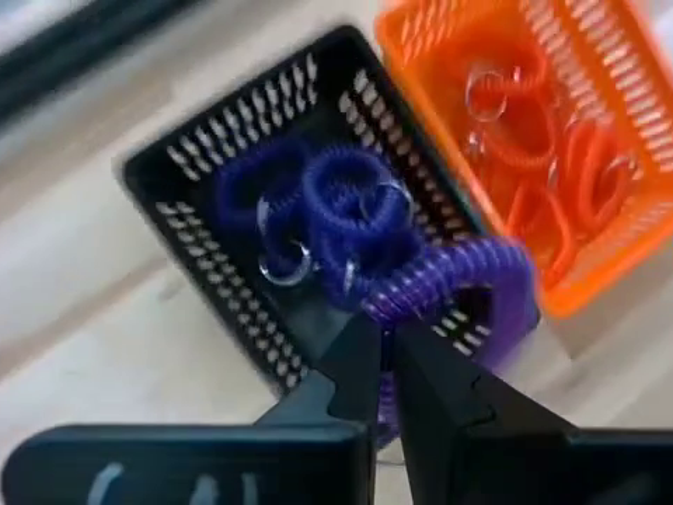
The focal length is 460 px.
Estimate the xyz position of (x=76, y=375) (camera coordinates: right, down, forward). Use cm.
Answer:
(-12.7, 6.0, 22.4)

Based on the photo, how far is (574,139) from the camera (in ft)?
0.742

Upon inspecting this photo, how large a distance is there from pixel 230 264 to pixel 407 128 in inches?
4.01

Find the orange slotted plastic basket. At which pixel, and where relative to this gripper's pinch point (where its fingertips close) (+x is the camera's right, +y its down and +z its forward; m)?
[655,133], offset (0.146, -0.079, 0.112)

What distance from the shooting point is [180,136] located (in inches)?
7.13

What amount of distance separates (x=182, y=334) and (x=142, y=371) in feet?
0.087

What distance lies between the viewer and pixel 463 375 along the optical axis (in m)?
0.073

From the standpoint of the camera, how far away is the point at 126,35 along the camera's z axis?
0.213m

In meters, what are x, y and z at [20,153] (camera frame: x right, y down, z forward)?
(-0.150, -0.047, 0.219)

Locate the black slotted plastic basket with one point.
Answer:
[199,246]

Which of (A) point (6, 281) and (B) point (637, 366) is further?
(B) point (637, 366)

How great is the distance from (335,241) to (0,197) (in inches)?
6.38

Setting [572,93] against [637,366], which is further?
[637,366]

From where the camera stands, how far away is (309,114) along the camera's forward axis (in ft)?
0.754

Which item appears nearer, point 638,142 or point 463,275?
point 463,275

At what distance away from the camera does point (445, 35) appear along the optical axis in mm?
229

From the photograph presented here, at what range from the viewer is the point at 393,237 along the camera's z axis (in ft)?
0.642

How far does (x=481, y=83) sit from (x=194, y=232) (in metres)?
0.154

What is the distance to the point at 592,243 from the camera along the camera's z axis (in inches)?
8.65

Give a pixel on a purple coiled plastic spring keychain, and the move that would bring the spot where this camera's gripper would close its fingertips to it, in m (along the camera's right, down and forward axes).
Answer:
(452, 281), offset (0.014, -0.013, -0.003)
